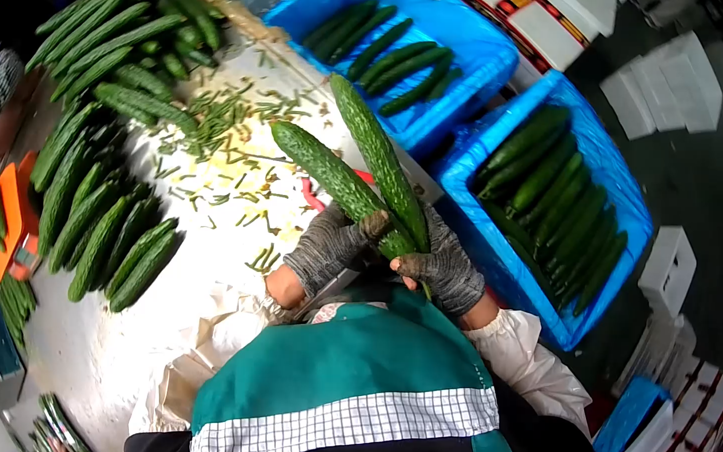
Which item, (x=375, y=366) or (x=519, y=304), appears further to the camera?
(x=519, y=304)

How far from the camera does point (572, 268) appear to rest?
53.2cm

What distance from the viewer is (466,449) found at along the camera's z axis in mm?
158

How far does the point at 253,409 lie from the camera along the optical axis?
6.79 inches

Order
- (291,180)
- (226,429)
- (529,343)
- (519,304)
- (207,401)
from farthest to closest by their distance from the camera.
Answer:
(519,304) → (291,180) → (529,343) → (207,401) → (226,429)

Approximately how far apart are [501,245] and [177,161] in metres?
0.58

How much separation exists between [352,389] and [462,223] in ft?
1.28

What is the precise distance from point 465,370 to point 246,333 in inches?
8.11

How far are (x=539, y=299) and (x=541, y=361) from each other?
0.21 metres

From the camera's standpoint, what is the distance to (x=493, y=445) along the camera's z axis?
15.3cm

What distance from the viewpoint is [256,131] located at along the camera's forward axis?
1.511 ft

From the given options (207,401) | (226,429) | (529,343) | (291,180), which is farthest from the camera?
(291,180)

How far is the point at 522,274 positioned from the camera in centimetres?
47.9

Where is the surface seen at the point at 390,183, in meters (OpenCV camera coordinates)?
(0.032, -0.047, 0.332)

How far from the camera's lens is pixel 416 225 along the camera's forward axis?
1.107 feet

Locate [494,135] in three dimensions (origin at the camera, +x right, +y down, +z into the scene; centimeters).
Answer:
(23.3, -15.8, 48.3)

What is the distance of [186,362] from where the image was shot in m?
0.25

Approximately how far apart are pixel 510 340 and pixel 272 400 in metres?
0.26

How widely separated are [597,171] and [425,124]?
44.1 centimetres

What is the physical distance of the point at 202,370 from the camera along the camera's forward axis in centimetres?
25.7

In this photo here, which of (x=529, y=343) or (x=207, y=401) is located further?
(x=529, y=343)

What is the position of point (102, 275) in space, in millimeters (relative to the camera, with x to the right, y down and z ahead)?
(-477, 89, 412)
